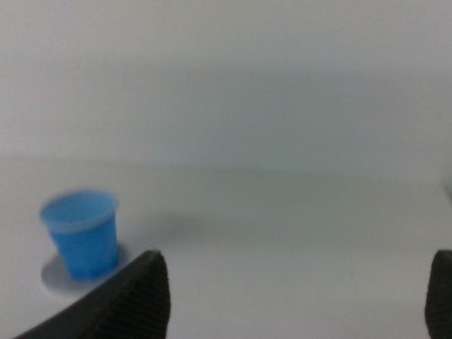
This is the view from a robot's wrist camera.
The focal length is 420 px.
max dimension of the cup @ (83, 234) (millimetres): 92
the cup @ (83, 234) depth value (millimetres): 401
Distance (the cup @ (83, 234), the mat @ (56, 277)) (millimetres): 79
